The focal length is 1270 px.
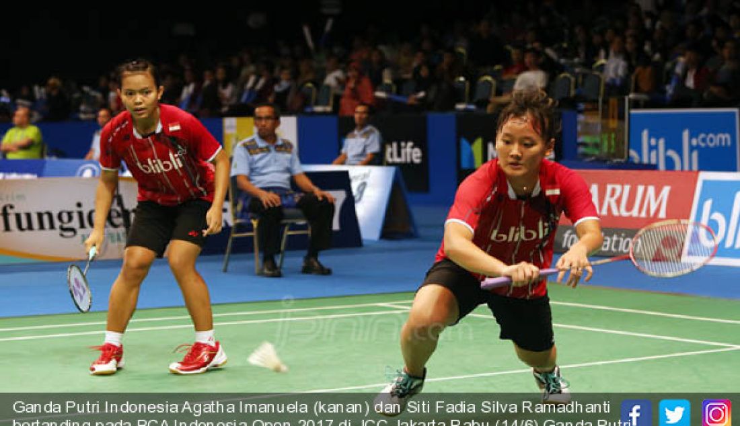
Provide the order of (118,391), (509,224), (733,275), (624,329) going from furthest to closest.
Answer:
(733,275)
(624,329)
(118,391)
(509,224)

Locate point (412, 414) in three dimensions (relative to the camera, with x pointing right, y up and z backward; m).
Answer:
(0.20, -0.95, -5.97)

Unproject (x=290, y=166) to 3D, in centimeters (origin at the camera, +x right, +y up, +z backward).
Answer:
(-78, 46, -1255)

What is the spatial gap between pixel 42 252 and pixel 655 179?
6.51 meters

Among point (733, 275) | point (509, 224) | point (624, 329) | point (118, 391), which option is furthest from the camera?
point (733, 275)

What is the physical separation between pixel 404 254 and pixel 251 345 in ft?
19.4

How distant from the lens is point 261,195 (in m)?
12.2

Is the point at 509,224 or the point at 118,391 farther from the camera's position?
the point at 118,391

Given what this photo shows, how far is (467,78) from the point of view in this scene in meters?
22.2

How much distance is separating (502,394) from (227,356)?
210 centimetres

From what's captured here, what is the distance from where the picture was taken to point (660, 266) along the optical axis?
272 inches

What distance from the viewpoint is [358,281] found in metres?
12.0

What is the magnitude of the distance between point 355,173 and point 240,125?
264 inches

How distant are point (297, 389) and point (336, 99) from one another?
17.3m

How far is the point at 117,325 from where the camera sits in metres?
7.35

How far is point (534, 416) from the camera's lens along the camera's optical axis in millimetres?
5898

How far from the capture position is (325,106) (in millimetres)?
23938

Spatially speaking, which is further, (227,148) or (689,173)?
(227,148)

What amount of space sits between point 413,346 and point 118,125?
2.68 m

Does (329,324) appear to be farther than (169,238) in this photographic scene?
Yes

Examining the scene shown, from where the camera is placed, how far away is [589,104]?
632 inches

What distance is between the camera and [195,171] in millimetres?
7434

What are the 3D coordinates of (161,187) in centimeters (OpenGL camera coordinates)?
(-122, 15, -740)
